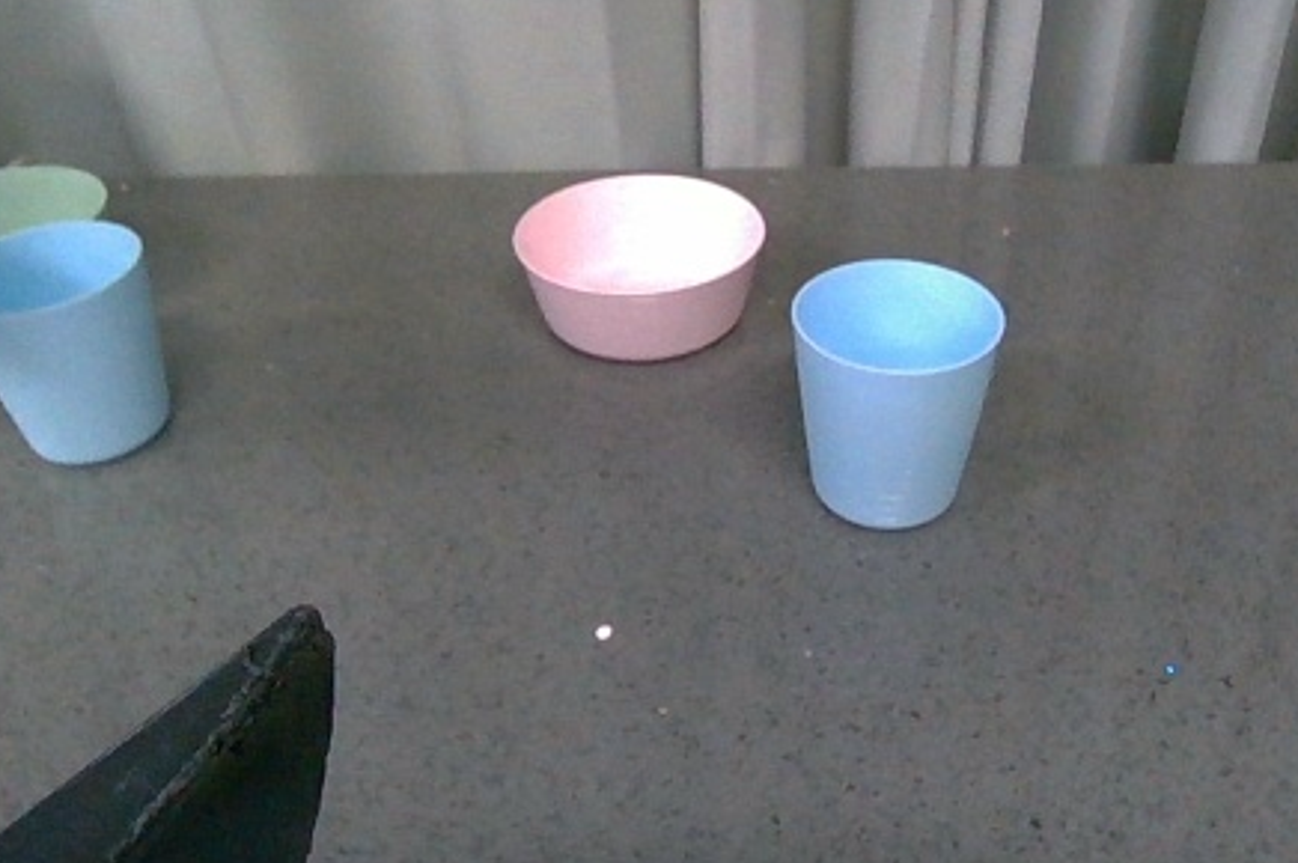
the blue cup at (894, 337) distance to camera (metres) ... 0.473
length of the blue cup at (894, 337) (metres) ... 0.104
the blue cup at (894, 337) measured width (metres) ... 0.065
